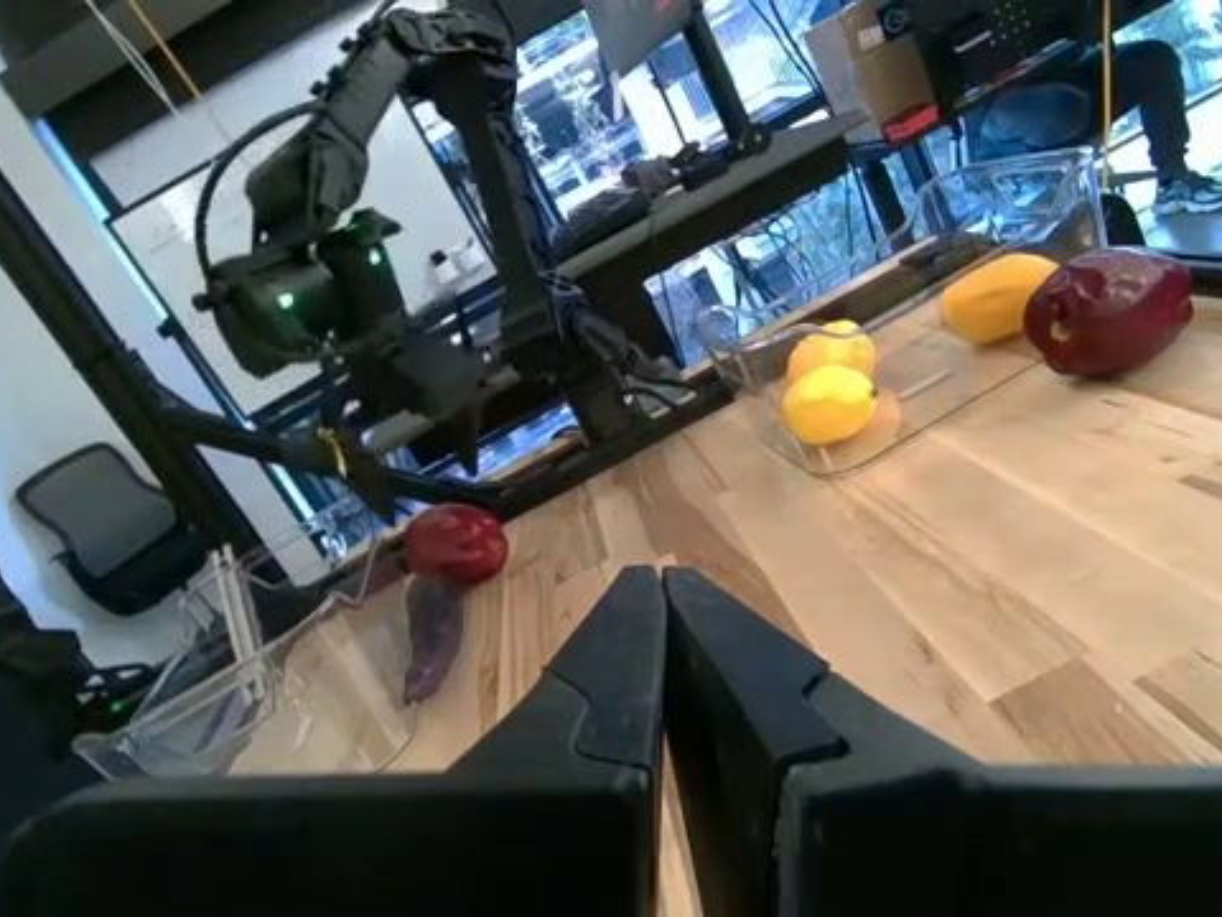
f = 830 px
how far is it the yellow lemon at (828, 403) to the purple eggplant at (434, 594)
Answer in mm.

340

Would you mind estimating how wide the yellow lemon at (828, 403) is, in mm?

60

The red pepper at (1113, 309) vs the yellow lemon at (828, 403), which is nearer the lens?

red pepper

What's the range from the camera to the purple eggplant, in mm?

664

